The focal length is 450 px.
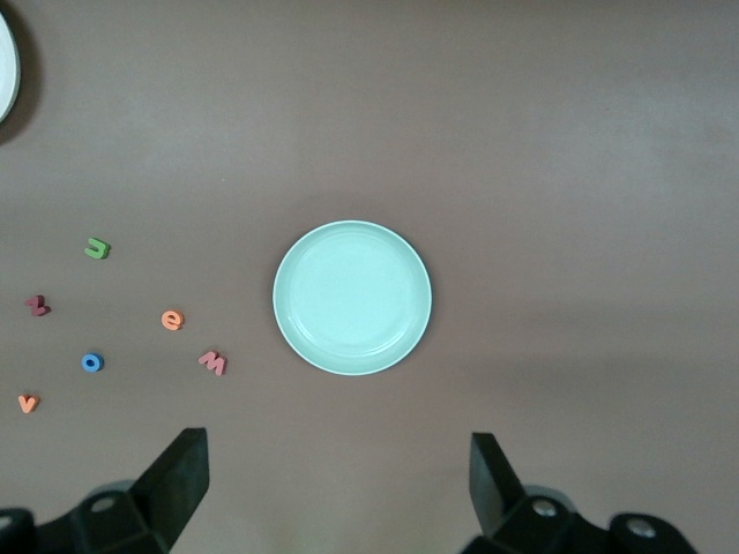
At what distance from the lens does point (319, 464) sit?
2.060 feet

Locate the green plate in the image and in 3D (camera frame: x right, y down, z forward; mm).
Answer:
(352, 296), at (-25, 22, 580)

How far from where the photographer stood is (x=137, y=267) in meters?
0.59

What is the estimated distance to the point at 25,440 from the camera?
634 millimetres

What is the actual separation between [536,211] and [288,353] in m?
0.37

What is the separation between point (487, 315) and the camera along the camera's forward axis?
584 millimetres

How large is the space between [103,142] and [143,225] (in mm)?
114

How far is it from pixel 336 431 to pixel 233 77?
478 mm

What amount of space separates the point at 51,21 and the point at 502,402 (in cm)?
74.5

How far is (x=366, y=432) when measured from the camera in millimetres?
617

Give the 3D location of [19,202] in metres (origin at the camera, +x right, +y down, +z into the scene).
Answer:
(-0.461, -0.100, 0.577)

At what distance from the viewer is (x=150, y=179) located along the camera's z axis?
1.860 feet

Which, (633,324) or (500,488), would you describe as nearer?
(500,488)

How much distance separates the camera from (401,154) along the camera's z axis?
1.814ft

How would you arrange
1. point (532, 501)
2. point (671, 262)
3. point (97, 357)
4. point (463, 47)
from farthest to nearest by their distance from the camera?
point (97, 357), point (671, 262), point (463, 47), point (532, 501)

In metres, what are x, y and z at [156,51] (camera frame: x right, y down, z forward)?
(-0.264, -0.278, 0.541)

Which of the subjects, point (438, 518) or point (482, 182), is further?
point (438, 518)

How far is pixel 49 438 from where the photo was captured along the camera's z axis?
2.077ft
